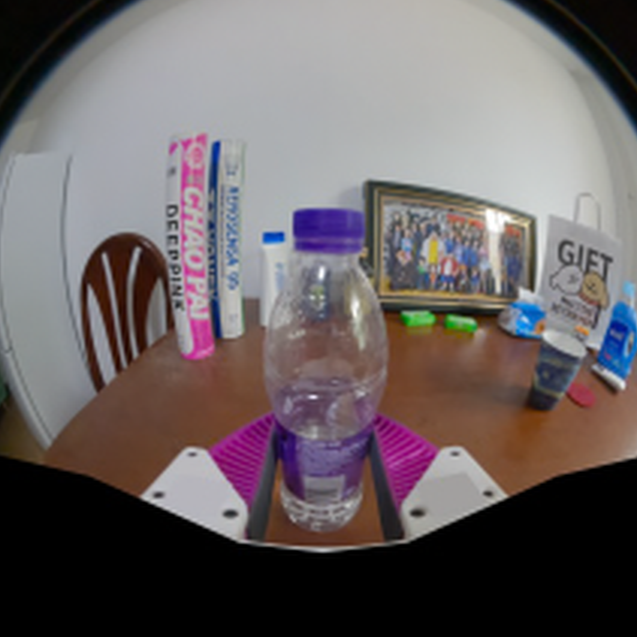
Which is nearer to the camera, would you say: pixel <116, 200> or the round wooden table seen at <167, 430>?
round wooden table seen at <167, 430>

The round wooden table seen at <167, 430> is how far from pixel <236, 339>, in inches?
10.3

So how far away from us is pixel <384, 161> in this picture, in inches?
24.9

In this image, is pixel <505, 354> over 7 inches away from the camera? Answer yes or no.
yes

